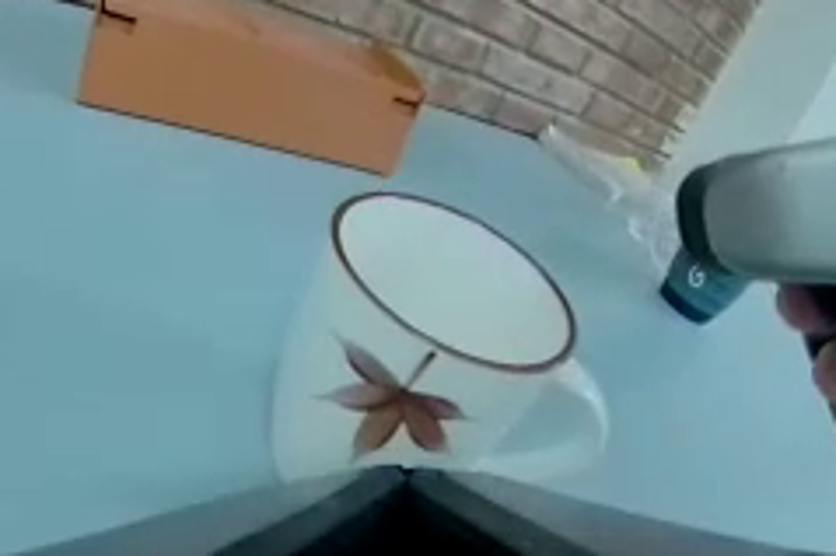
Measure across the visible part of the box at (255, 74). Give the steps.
True size ≈ 23.4 cm
Edges: (92, 33), (418, 115)
Size in the image = √((418 − 92)² + (115 − 33)²) = 336 px
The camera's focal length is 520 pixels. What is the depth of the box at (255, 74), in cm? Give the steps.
Depth = focal length × true size / size in the image = 520 × 23.4 / 336 = 36.2 cm
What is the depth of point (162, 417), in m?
0.17
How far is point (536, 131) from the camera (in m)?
0.81
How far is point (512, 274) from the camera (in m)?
0.17
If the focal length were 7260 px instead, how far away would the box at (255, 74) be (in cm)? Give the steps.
Depth = focal length × true size / size in the image = 7260 × 23.4 / 336 = 505.6 cm
